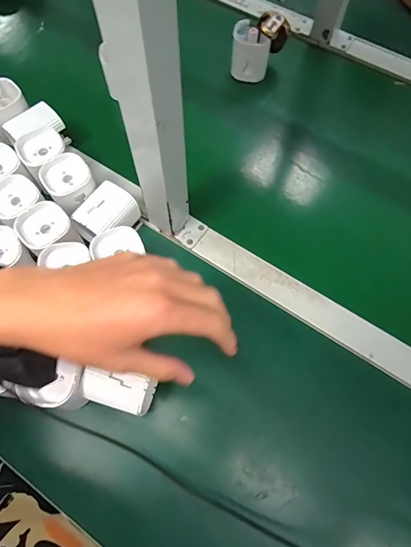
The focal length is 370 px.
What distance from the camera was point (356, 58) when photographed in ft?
2.038

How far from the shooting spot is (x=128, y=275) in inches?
9.40

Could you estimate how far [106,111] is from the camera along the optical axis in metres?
0.512

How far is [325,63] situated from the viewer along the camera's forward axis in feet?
2.096

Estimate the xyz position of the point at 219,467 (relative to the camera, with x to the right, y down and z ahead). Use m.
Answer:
(0.018, 0.252, 0.473)

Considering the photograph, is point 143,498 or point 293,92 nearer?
point 143,498

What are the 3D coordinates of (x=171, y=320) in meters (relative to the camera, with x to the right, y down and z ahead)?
(-0.021, 0.029, 0.225)

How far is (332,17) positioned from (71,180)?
0.486 m

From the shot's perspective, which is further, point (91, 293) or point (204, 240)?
point (204, 240)

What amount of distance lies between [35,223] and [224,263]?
0.737ft

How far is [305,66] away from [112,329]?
2.006ft

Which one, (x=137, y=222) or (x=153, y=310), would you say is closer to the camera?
(x=153, y=310)

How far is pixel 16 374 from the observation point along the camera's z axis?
24.8cm

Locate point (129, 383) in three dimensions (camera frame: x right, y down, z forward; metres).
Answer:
(-0.071, 0.104, 0.346)

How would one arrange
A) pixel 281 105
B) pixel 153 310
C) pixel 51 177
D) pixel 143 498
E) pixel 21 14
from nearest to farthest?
1. pixel 153 310
2. pixel 143 498
3. pixel 51 177
4. pixel 281 105
5. pixel 21 14

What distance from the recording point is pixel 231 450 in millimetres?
480

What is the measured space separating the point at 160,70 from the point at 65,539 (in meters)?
0.393

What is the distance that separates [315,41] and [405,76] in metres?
0.160

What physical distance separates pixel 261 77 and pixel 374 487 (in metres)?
0.594

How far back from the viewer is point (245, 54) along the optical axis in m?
0.555

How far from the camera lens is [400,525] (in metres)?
0.368

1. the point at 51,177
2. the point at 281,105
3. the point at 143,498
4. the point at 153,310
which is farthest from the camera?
the point at 281,105

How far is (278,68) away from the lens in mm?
614
